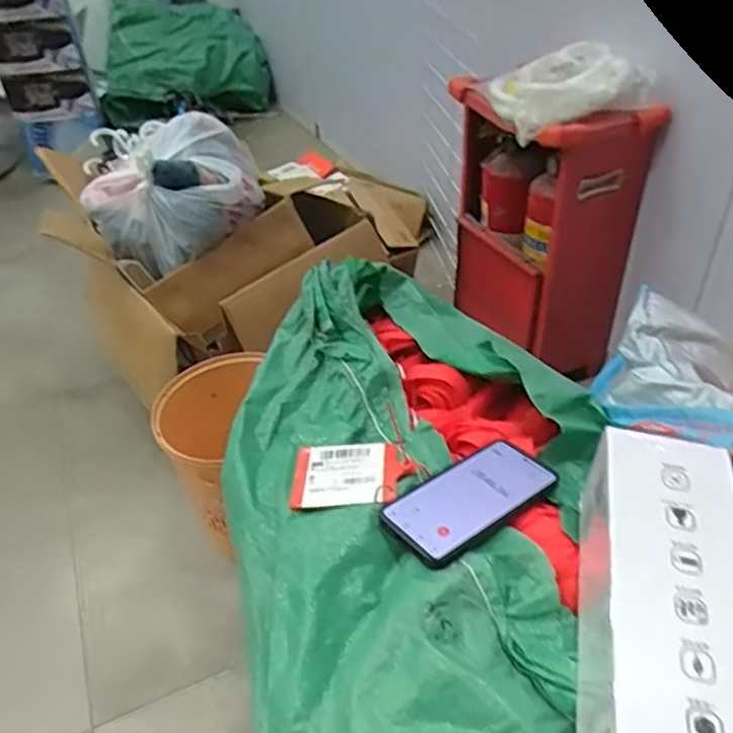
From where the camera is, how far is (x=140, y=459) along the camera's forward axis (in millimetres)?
1308

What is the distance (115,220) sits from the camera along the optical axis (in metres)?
1.19

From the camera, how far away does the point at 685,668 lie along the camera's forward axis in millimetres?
374

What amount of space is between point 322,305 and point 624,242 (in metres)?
0.69

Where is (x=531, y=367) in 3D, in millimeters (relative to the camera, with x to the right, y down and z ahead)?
(171, 1, 666)

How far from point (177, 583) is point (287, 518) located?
20.95 inches

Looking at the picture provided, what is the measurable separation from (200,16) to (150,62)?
0.26 m

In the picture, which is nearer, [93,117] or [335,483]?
[335,483]

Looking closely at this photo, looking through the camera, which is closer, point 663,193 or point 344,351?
point 344,351

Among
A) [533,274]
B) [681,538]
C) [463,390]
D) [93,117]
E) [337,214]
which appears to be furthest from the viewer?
[93,117]

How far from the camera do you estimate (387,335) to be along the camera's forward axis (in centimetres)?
79.4

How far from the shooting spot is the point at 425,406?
0.72 meters

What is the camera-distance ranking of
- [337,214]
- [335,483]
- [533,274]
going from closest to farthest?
1. [335,483]
2. [533,274]
3. [337,214]

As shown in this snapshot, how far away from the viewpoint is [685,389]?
64.5 centimetres

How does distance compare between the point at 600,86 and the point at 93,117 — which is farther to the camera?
the point at 93,117

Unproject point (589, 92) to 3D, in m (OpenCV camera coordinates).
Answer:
(0.338, -0.415, 0.974)

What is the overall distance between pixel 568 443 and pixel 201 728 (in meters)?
0.64

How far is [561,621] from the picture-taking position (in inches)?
19.74

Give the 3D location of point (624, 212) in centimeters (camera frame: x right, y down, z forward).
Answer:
(45.2, -27.0, 112.8)

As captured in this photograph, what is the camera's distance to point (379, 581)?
55.1 centimetres

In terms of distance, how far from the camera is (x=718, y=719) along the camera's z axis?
0.35m

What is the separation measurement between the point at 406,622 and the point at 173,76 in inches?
83.70

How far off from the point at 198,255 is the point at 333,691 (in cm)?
88.3
